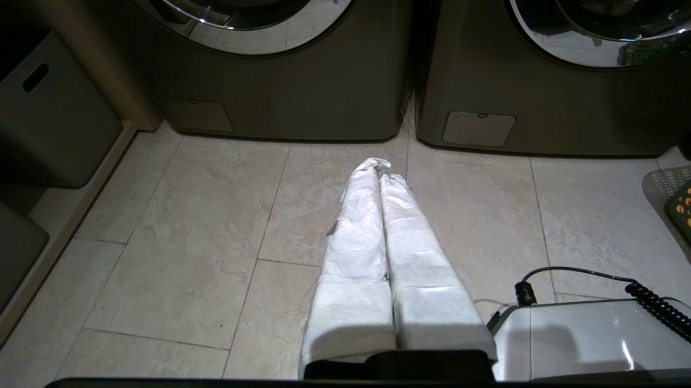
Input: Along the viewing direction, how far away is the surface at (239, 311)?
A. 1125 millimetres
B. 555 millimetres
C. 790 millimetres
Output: C. 790 millimetres
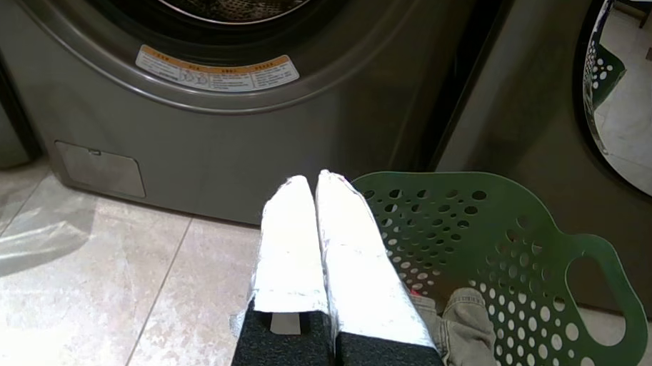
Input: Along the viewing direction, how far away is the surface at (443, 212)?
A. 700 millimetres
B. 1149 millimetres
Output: A. 700 millimetres
